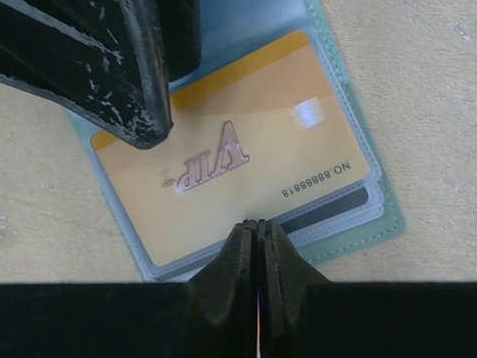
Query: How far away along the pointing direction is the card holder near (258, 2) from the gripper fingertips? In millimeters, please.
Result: 61 millimeters
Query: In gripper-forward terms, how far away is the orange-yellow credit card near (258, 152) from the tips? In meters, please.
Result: 0.024 meters
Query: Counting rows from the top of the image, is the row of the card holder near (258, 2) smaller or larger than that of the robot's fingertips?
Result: smaller
